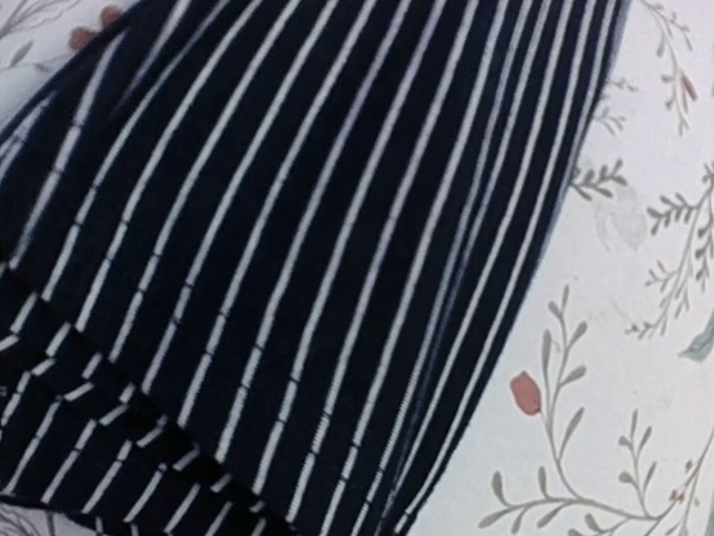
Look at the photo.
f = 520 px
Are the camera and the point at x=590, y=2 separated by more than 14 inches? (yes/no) No.
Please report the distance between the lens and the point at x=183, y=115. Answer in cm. 9.4 centimeters.
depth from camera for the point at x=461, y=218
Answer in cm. 11.3 centimeters.
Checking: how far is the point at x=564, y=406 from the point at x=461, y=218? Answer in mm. 52 millimeters.
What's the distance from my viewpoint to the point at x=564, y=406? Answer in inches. 4.6 inches.
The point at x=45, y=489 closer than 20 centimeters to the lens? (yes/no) Yes.
